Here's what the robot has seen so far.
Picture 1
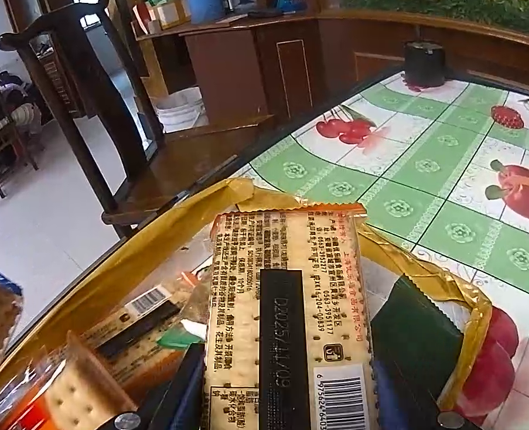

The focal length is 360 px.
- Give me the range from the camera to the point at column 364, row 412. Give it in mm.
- about 89 mm
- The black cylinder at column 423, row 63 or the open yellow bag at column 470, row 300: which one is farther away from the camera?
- the black cylinder
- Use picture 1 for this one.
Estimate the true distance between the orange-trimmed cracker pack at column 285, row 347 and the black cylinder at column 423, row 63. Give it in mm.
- about 451 mm
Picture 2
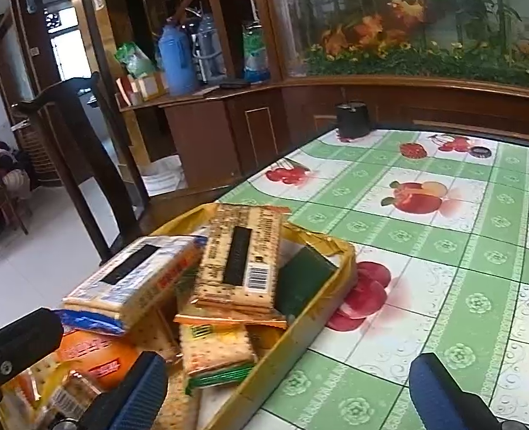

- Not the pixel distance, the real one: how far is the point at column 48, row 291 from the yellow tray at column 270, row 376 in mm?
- about 2090 mm
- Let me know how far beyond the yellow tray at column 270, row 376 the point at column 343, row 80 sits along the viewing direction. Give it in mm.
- about 1059 mm
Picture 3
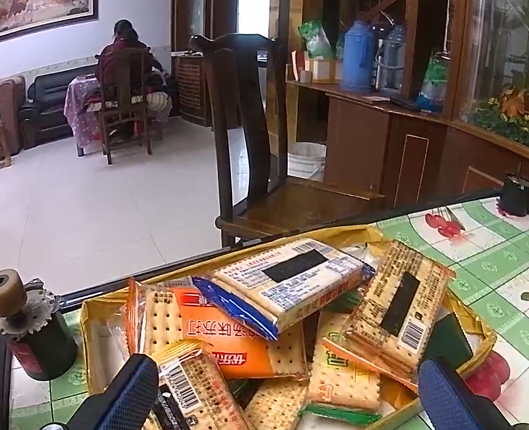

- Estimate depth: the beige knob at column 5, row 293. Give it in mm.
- about 202 mm
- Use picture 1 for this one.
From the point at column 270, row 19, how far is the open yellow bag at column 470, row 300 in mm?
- about 1323 mm
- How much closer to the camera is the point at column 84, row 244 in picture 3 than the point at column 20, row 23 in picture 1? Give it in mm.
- 1283 mm
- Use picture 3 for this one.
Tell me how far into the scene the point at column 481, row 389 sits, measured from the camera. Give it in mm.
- about 226 mm
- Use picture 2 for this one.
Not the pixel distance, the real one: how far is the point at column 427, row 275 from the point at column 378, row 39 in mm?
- about 1155 mm
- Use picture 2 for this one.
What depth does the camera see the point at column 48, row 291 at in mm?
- about 1824 mm
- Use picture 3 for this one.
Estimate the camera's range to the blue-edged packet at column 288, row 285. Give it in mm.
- about 213 mm
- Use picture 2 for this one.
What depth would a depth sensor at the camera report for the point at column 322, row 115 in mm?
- about 1418 mm
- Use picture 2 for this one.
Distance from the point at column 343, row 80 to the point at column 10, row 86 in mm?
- about 4307 mm
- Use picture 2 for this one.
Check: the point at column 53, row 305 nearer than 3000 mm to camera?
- yes
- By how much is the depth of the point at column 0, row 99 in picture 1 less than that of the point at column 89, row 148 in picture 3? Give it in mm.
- 1070 mm
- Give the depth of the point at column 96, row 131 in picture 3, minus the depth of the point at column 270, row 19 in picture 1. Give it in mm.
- 1916 mm
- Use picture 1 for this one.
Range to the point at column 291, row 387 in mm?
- about 95 mm
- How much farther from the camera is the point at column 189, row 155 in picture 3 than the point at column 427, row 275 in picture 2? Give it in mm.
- 2798 mm
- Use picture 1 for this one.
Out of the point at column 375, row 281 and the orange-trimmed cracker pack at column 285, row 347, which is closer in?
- the orange-trimmed cracker pack at column 285, row 347
